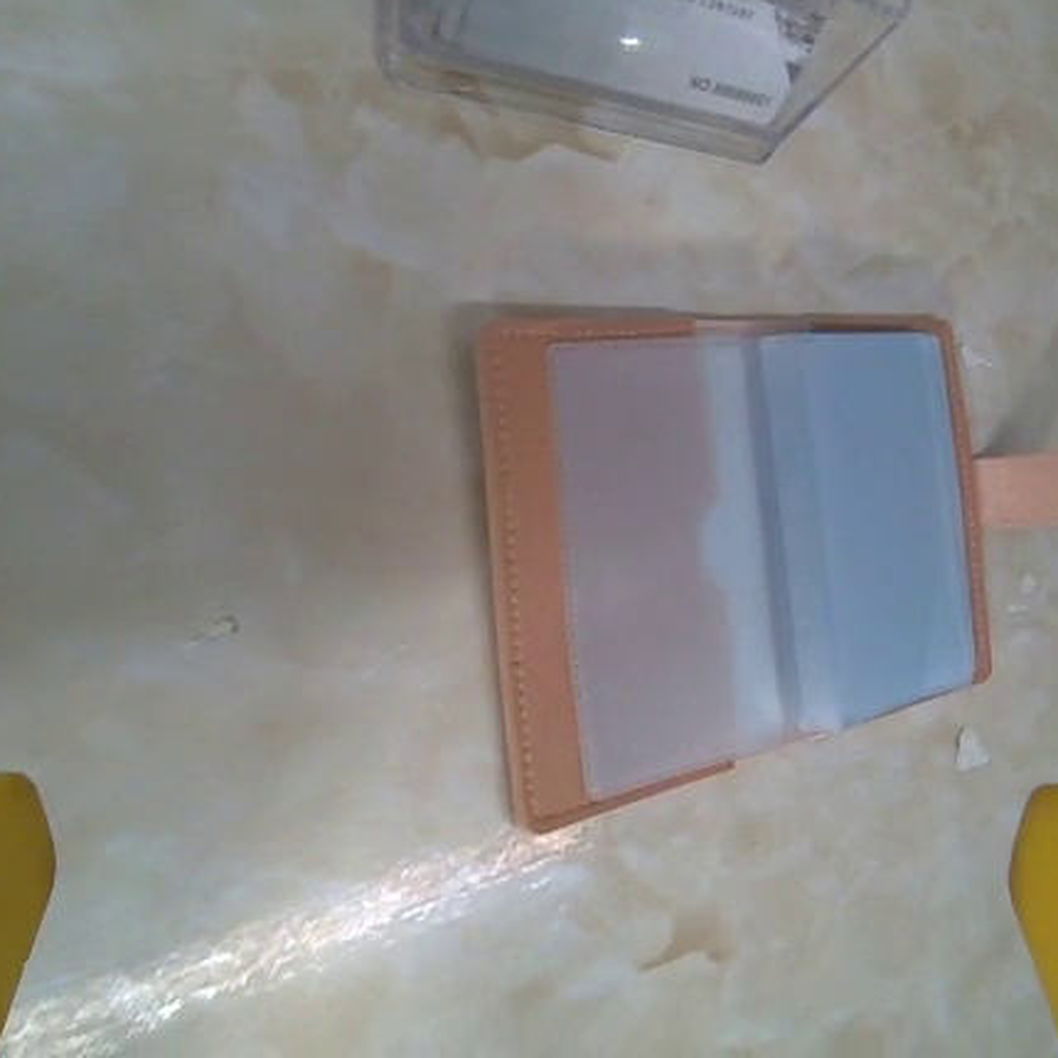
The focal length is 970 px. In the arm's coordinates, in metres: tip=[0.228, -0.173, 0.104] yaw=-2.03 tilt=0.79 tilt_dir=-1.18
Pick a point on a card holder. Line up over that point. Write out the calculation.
Card holder: at (739, 510)
Going straight down, the gripper lands at: (242, 715)
Offset right in the image ≈ 0.108 m
Offset up in the image ≈ 0.040 m
Image right, in the arm's axes = (cos(yaw), sin(yaw)) = (cos(-2.03), sin(-2.03)) = (-0.443, -0.896)
Image up, in the arm's axes = (-sin(yaw), cos(yaw)) = (0.896, -0.443)
Move = offset right * image right + offset up * image up = 0.108 * (-0.443, -0.896) + 0.040 * (0.896, -0.443) = (-0.012, -0.114) m
Target = tip + move = (0.228, -0.173) + (-0.012, -0.114) = (0.216, -0.287) m
Distance to move = sqrt((-0.012)^2 + (-0.114)^2) = 0.115 m
Lined up before the move (within 0.02 m)? 0.115 >= 0.02, so no
